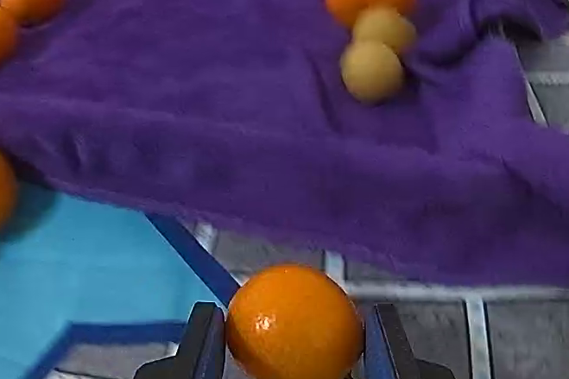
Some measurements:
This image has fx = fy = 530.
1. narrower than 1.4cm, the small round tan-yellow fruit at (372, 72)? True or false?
False.
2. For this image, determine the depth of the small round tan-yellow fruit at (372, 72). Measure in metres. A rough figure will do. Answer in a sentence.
Looking through the camera, the small round tan-yellow fruit at (372, 72) is about 0.20m away.
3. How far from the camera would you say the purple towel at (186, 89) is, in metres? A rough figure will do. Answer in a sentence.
The z-distance from the camera to the purple towel at (186, 89) is 0.22m.
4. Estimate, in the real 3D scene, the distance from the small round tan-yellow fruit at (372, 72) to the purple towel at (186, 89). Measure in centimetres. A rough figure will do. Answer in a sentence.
The real-world distance between the small round tan-yellow fruit at (372, 72) and the purple towel at (186, 89) is approximately 8cm.
